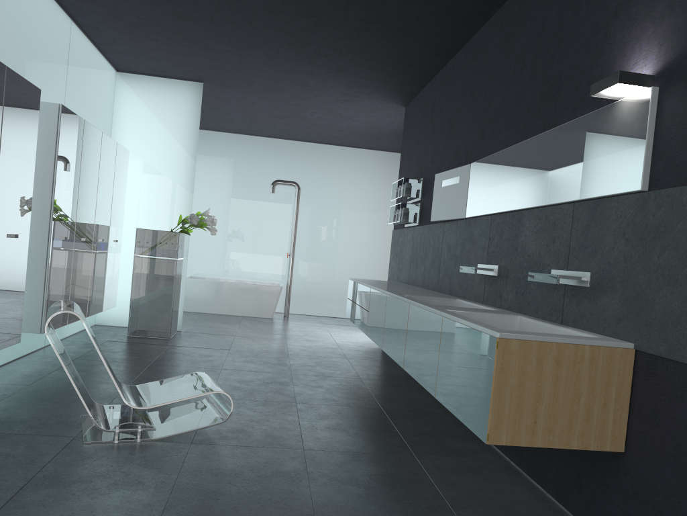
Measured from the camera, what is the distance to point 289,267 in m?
12.3

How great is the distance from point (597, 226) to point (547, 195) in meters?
0.69

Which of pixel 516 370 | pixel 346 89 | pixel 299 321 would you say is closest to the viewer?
pixel 516 370

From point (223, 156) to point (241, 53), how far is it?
5.48 m

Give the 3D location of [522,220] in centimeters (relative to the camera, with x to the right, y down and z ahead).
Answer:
(136, -39, 451)

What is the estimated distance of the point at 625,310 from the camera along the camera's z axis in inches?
123

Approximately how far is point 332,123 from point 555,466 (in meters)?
8.37

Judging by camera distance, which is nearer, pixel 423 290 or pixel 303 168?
pixel 423 290

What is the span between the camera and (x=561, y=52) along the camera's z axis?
416 centimetres

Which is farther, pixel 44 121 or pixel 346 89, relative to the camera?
pixel 346 89

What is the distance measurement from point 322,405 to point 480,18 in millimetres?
3977

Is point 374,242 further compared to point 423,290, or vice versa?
point 374,242

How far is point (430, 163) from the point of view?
748cm

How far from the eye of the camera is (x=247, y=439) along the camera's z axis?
4.30m

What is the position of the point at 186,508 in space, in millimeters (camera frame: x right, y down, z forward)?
(-815, 1237, 3096)

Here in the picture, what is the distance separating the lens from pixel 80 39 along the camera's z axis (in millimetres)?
7178

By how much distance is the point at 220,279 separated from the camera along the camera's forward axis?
38.7 feet

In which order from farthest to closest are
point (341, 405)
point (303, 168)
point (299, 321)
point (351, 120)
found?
point (303, 168), point (299, 321), point (351, 120), point (341, 405)

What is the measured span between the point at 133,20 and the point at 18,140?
8.45 feet

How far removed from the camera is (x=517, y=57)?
4.95 metres

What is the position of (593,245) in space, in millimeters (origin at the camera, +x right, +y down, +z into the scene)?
(1463, -149, 3483)

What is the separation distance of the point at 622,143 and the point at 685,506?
6.05 ft

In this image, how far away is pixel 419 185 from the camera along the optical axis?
7771mm
